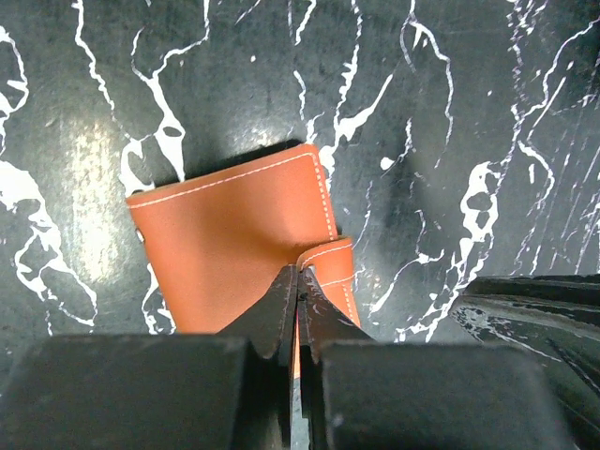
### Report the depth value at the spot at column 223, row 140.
about 15.1 cm

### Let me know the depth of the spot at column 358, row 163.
about 17.1 cm

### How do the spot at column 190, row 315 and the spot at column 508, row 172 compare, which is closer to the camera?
the spot at column 190, row 315

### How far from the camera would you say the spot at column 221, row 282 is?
about 15.3 cm

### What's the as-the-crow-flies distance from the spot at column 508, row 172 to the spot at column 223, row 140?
about 15.1 cm

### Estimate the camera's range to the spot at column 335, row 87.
about 15.8 cm

